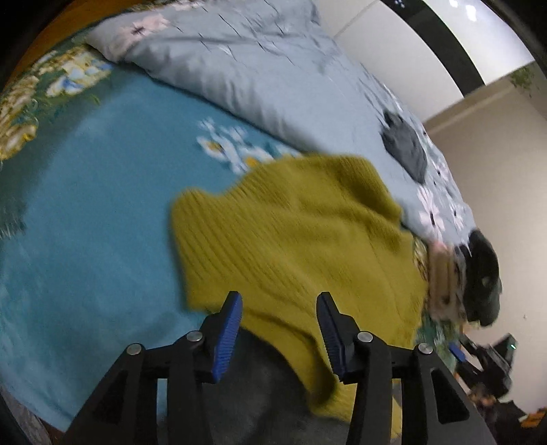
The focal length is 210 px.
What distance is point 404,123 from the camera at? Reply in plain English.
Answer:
Looking through the camera, point 404,123 is about 497mm away.
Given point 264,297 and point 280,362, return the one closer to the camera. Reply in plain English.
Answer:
For point 264,297 versus point 280,362, closer to the camera is point 280,362.
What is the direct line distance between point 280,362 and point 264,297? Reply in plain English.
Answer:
Taking depth into account, point 280,362 and point 264,297 are 69mm apart.
